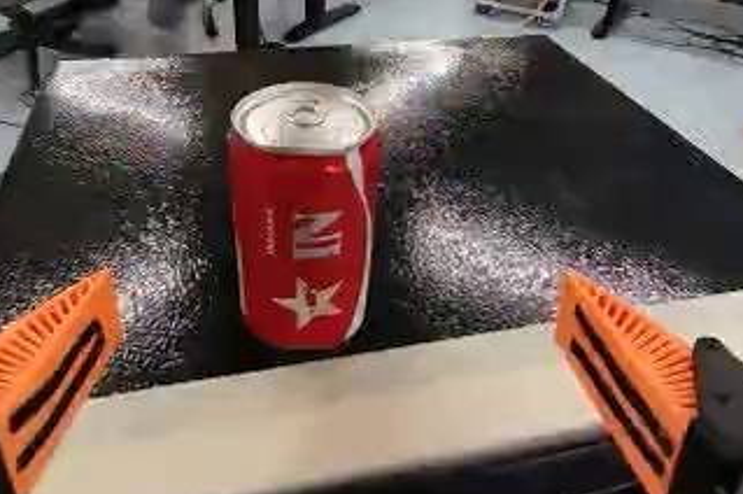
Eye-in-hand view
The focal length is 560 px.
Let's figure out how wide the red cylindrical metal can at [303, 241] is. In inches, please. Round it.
About 2 inches.

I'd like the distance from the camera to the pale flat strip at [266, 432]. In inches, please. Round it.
8 inches from the camera.

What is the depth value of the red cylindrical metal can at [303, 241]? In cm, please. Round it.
That's 21 centimeters.

